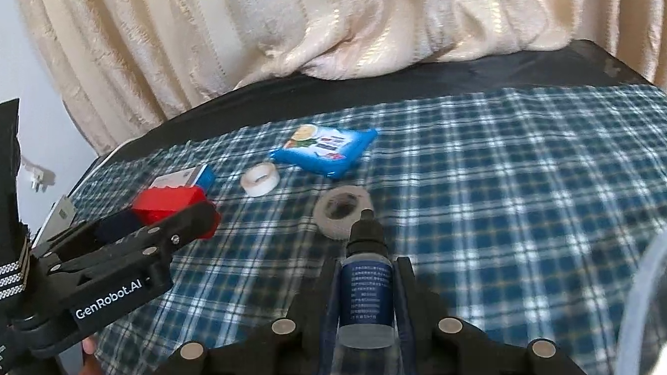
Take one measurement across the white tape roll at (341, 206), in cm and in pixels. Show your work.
True size ≈ 4.4 cm
Opposite edges: (321, 232), (359, 187)
Size in pixels = √((359 - 321)² + (232 - 187)²) = 59 px
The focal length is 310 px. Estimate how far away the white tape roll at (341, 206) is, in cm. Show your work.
Distance = focal length × true size / size in pixels = 310 × 4.4 / 59 = 23.1 cm
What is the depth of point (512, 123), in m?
0.27
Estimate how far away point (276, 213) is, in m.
0.26
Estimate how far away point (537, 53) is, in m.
0.39
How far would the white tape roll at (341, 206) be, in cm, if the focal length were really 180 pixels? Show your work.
Distance = focal length × true size / size in pixels = 180 × 4.4 / 59 = 13.4 cm
